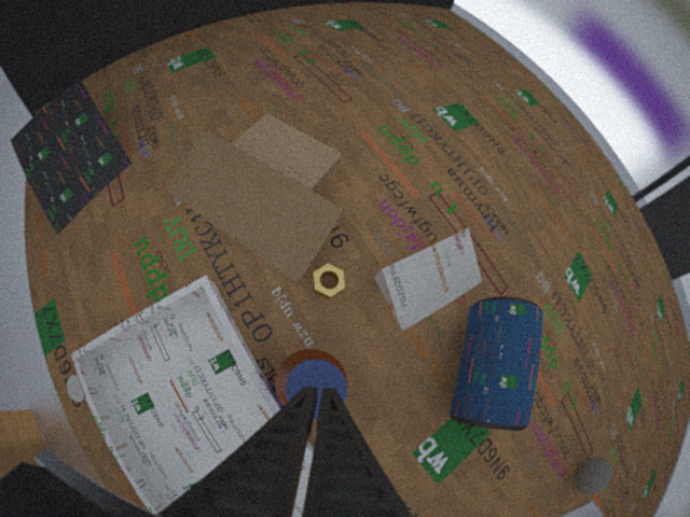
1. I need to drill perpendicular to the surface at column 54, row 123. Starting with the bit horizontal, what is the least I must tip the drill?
63°
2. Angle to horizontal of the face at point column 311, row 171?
0°
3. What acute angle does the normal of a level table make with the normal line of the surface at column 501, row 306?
47°
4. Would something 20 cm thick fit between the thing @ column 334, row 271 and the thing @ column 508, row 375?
no
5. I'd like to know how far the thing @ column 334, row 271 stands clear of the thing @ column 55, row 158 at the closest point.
25 cm
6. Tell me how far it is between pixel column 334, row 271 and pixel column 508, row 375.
17 cm
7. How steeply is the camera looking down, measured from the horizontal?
67°
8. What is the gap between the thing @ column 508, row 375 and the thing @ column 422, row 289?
2 cm
